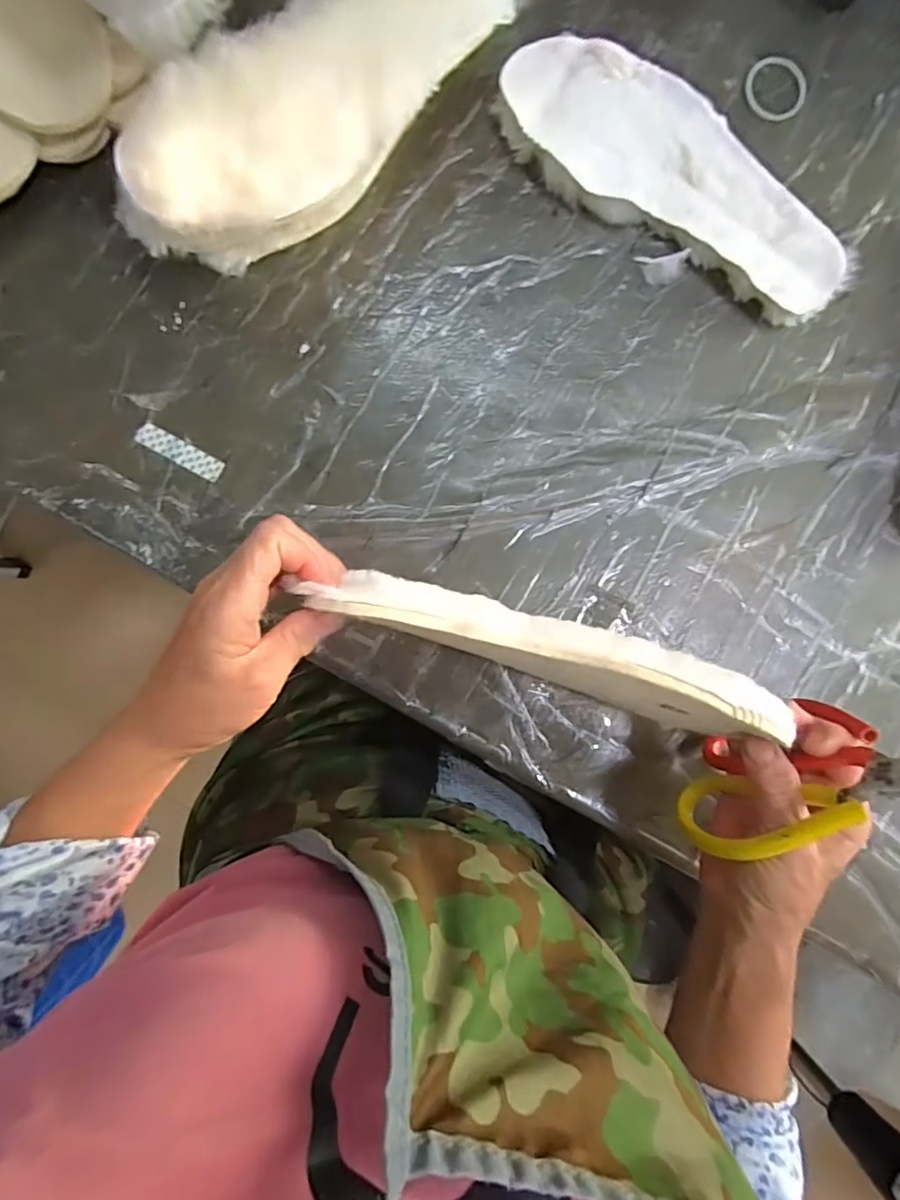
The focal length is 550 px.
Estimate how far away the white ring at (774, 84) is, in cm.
38.2
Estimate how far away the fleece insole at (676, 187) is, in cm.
36.9
